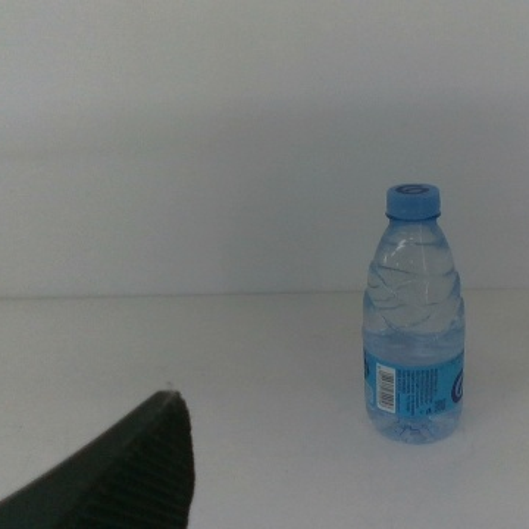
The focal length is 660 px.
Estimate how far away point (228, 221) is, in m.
0.617
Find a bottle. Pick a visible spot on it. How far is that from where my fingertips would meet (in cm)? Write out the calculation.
Where the fingertips would meet: pixel (390, 447), depth: about 11.9 cm
Bottle: pixel (412, 322), depth: about 39.5 cm
Ahead = object depth - fingertip depth = 39.5 - 11.9 = 27.6 cm
Right of the fingertips: about 3.0 cm
Down from the fingertips: about 0.0 cm
Straight-line distance = sqrt(ahead^2 + right^2 + down^2) = sqrt(27.6^2 + 3.0^2 + 0.0^2) = 27.8 cm
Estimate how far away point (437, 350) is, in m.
0.399
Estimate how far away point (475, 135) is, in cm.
57.9
